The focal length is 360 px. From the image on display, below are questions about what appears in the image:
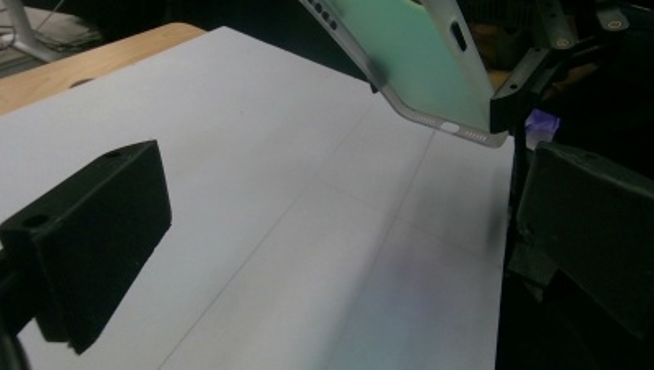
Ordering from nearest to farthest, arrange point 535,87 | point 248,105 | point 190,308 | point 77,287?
point 77,287 → point 535,87 → point 190,308 → point 248,105

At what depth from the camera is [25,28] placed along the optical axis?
5.091ft

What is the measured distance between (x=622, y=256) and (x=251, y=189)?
306 millimetres

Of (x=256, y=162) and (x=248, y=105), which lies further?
(x=248, y=105)

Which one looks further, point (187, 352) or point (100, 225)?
point (187, 352)

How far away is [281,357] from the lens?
237 millimetres

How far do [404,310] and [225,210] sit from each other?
17.4 cm

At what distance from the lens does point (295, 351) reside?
24.3 cm

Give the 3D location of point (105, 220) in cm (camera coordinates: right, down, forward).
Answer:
(-4.1, 0.7, 6.6)

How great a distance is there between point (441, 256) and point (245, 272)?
0.18 metres

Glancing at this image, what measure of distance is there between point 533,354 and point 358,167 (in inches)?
9.10

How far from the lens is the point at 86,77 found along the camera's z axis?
459 millimetres

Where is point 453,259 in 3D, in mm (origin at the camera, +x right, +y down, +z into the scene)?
(116, 69, 330)

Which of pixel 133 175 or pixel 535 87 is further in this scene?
pixel 535 87

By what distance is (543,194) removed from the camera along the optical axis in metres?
0.08

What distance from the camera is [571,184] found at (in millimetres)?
74

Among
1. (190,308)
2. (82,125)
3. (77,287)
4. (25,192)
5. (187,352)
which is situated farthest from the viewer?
(82,125)

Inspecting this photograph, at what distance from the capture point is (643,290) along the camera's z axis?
6.1 centimetres

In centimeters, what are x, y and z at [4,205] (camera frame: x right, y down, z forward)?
(-25.8, 1.6, 27.8)

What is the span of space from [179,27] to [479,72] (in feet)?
2.07

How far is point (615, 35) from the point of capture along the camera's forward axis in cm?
16.7

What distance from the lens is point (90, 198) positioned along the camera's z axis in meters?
0.06

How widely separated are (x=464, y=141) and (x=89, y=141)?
443 millimetres
